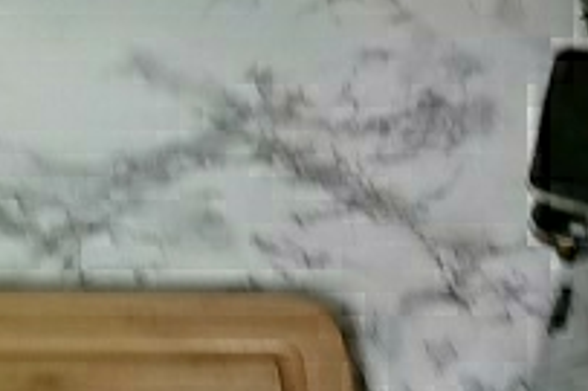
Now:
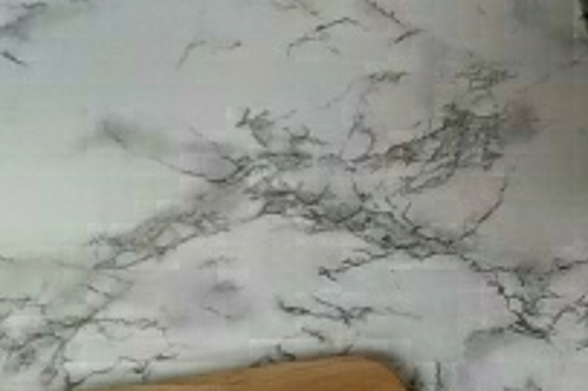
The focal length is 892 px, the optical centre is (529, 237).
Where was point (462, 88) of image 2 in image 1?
[440, 75]
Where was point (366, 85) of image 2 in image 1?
[359, 58]
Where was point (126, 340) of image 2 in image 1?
[130, 249]
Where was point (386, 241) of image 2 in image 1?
[351, 201]
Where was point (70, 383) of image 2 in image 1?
[83, 279]
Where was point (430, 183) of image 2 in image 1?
[396, 156]
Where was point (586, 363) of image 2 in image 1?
[496, 335]
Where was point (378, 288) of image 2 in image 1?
[337, 241]
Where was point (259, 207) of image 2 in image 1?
[252, 152]
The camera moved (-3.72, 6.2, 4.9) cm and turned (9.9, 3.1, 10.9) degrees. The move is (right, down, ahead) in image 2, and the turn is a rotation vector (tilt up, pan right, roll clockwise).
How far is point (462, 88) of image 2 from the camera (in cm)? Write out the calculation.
Same point in image 1: (440, 75)
Lens distortion: small
With the camera's turn undone = (440, 75) rotated by (-9.9, -3.1, -10.9) degrees = (378, 253)
Parallax in y = 253 - 88 = 165 px
Pixels from centre = 253 - 237 = 16 px
Depth = (focal length * move down - pixels from centre * move ahead) / parallax = (892 * 6.2 - 16 * 4.9) / 165 = (5530.4 - 78.4) / 165 = 5452 / 165 = 33.0 cm
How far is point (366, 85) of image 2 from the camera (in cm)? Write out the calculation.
Same point in image 1: (359, 58)
Lens distortion: small
With the camera's turn undone = (359, 58) rotated by (-9.9, -3.1, -10.9) degrees = (296, 252)
Parallax in y = 252 - 85 = 167 px
Pixels from centre = 252 - 237 = 15 px
Depth = (focal length * move down - pixels from centre * move ahead) / parallax = (892 * 6.2 - 15 * 4.9) / 167 = (5530.4 - 73.5) / 167 = 5456.9 / 167 = 32.7 cm
